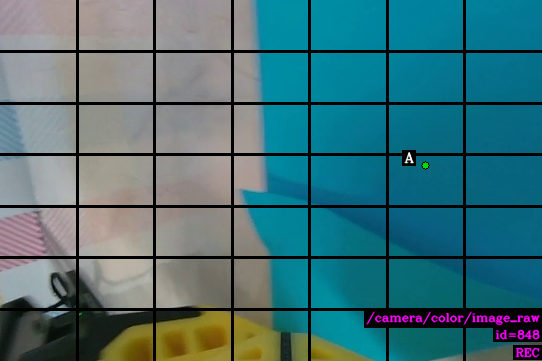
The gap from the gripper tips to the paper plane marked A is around 54 mm.
